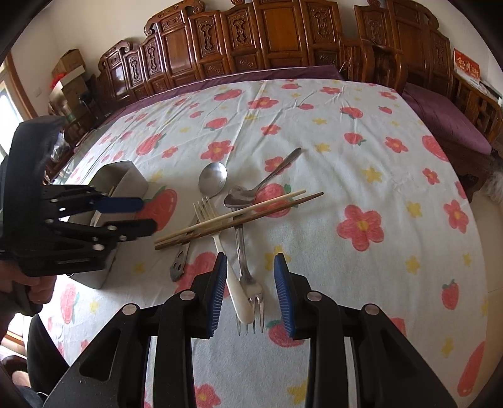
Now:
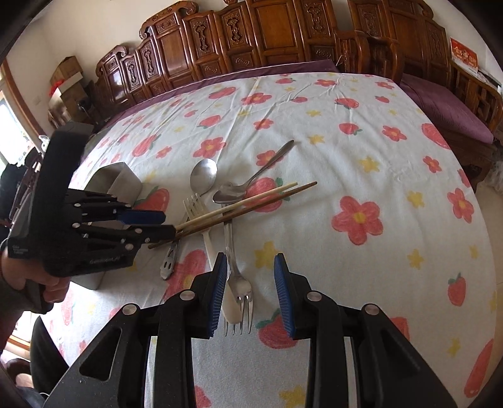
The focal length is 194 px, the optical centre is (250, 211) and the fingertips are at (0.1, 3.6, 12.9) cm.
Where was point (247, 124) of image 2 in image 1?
[255, 129]
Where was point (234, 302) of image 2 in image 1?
[247, 303]
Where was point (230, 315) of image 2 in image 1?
[244, 316]
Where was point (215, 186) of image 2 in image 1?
[225, 190]
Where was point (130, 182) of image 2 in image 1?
[136, 181]
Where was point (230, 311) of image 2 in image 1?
[244, 312]
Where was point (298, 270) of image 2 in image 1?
[303, 272]
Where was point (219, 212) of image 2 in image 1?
[229, 215]
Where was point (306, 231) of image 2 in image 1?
[314, 237]
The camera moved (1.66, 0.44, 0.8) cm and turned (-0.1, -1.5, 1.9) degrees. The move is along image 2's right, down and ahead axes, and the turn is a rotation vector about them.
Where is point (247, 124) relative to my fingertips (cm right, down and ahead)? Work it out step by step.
In image 1: (255, 129)
Lens distortion: small
Corrected for the turn = (255, 129) rotated by (0.1, 1.5, -1.9) degrees = (257, 128)
Disparity in x = 257 - 247 = 10 px
Pixels from centre = 257 - 250 = 7 px
Depth = (focal length * move right - pixels from centre * move ahead) / disparity = (194 * 1.66 - 7 * 0.8) / 10 = (322.04 - 5.6) / 10 = 316.44 / 10 = 31.6 cm
Right of the camera: about -0.5 cm
Down from the camera: about -15.3 cm
Offset = (right, down, depth) - fingertips = (-0.5, -15.3, 31.6) - (0.1, 3.6, 12.9) = (-0.6, -18.9, 18.7) cm
If I closed now, would that point be between the fingertips? no
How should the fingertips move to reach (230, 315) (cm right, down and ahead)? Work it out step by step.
In image 1: (244, 316)
Lens distortion: noticeable, but triangulation still works here
Corrected for the turn = (244, 316) rotated by (0.1, 1.5, -1.9) degrees = (253, 316)
Disparity in x = 253 - 230 = 23 px
Pixels from centre = 253 - 250 = 3 px
Depth = (focal length * move right - pixels from centre * move ahead) / disparity = (194 * 1.66 - 3 * 0.8) / 23 = (322.04 - 2.4) / 23 = 319.64 / 23 = 13.9 cm
Right of the camera: about -1.6 cm
Down from the camera: about 8.3 cm
Offset = (right, down, depth) - fingertips = (-1.6, 8.3, 13.9) - (0.1, 3.6, 12.9) = (-1.7, 4.7, 1.0) cm
If I closed now, would that point be between the fingertips? no
